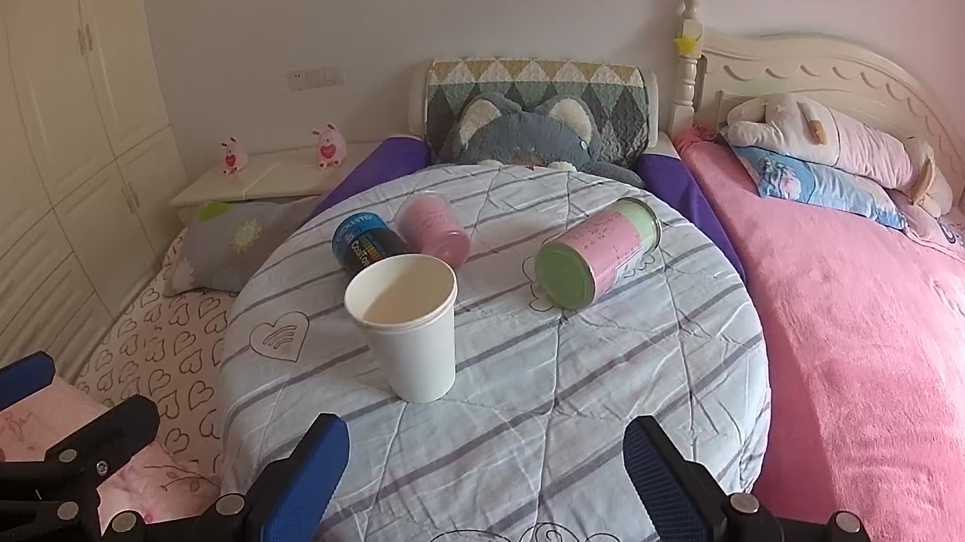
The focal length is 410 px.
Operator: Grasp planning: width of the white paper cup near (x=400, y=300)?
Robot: About 58 mm
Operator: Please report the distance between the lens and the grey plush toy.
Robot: About 999 mm
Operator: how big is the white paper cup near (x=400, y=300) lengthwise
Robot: About 102 mm
